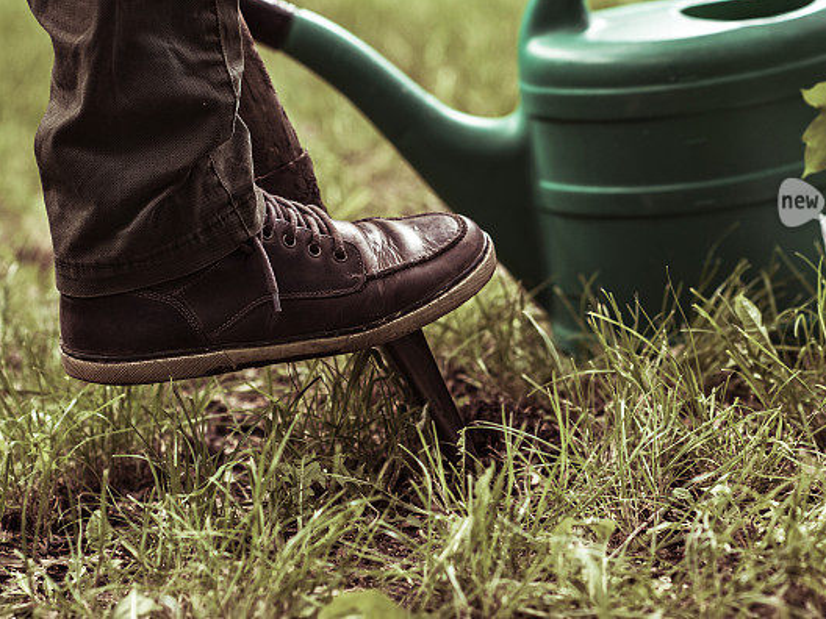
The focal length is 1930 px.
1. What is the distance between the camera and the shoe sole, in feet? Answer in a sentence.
From the viewpoint of this photo, the shoe sole is 4 ft away.
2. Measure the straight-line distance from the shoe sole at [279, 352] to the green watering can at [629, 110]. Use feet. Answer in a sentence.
Measured point to point, the shoe sole at [279, 352] and the green watering can at [629, 110] are 1 ft apart.
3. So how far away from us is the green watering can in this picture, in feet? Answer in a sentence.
The photo places the green watering can at a depth of 5 ft.
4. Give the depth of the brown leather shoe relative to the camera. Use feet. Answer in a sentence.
The camera sees the brown leather shoe at a depth of 4 ft.
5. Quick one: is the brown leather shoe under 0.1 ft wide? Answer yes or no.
no
